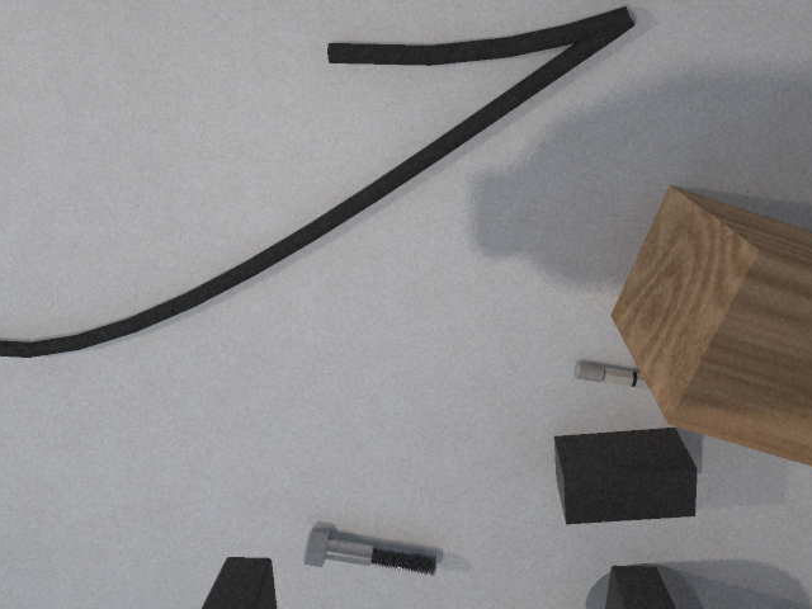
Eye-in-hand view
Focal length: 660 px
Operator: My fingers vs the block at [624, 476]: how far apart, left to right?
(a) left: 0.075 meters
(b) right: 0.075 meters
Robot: b
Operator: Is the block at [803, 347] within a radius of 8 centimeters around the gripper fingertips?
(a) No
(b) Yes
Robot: a
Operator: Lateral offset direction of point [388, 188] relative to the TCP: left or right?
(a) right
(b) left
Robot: b
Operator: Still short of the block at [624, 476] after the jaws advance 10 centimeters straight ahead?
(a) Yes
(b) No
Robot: a
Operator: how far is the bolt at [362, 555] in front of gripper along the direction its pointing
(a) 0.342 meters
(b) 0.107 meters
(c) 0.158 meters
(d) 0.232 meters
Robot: c
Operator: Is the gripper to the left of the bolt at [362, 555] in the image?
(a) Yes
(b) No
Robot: b
